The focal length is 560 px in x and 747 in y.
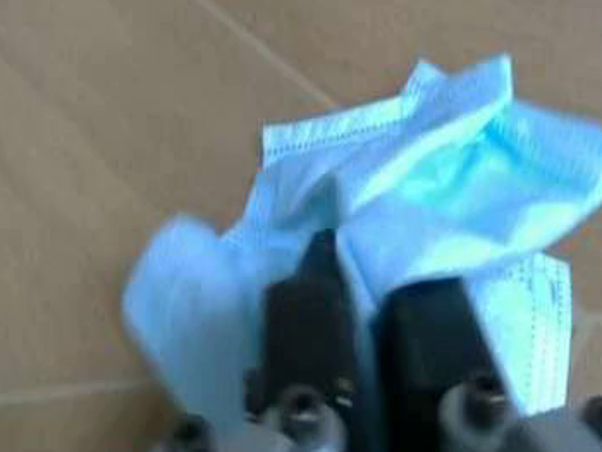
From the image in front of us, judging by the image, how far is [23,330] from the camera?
0.526ft

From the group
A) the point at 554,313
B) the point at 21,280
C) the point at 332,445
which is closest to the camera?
the point at 332,445

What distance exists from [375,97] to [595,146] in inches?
2.71

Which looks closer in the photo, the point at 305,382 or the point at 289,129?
the point at 305,382

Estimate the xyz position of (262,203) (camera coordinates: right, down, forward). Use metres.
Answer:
(-0.011, -0.004, 0.151)

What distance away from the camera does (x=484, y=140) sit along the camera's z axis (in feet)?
0.479

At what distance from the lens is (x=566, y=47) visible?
192 mm

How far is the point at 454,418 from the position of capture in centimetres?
9.1

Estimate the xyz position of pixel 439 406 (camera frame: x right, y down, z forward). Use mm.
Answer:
(24, 24, 95)

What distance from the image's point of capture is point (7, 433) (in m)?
0.150

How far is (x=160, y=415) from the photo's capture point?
15.1 centimetres

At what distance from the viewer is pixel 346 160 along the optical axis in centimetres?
14.2

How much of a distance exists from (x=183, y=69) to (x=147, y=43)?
0.016m

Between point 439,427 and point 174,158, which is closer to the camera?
point 439,427

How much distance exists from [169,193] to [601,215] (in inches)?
5.24

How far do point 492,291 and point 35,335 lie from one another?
4.99 inches

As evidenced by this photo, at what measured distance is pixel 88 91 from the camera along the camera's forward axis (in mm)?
190

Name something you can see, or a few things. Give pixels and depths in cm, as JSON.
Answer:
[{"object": "crumpled blue mask", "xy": [437, 213], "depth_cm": 13.4}]
